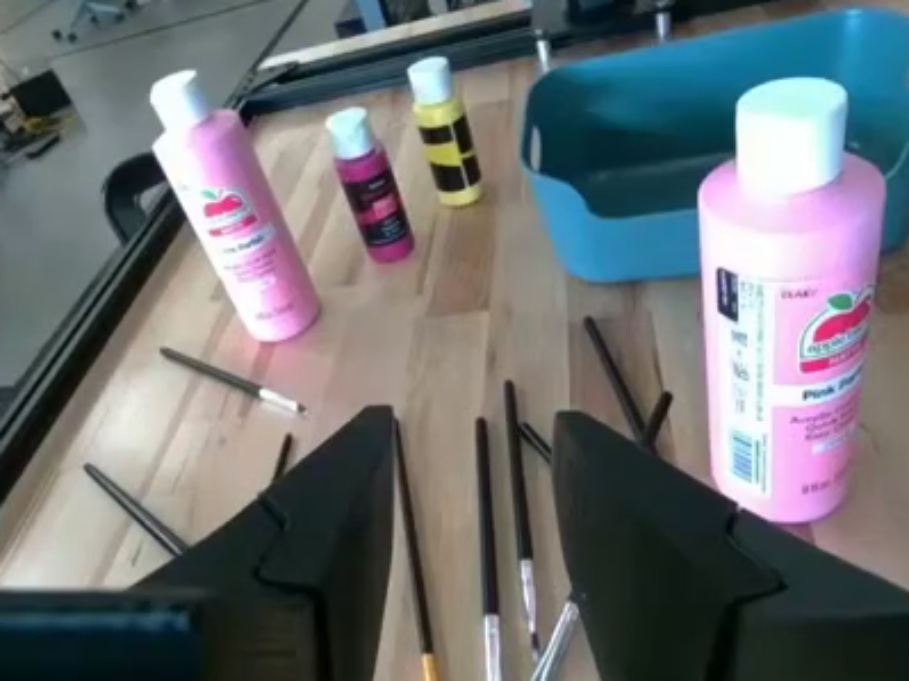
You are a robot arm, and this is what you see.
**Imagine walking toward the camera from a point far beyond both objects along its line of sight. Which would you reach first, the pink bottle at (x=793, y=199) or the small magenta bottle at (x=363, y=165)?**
the small magenta bottle

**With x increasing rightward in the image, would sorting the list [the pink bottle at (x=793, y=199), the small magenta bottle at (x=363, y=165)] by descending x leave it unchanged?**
yes

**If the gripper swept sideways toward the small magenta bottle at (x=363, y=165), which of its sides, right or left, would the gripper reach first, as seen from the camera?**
right

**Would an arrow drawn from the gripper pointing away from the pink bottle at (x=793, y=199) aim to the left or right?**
left

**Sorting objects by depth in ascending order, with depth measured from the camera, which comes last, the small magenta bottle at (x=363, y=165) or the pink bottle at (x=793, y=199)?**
the small magenta bottle

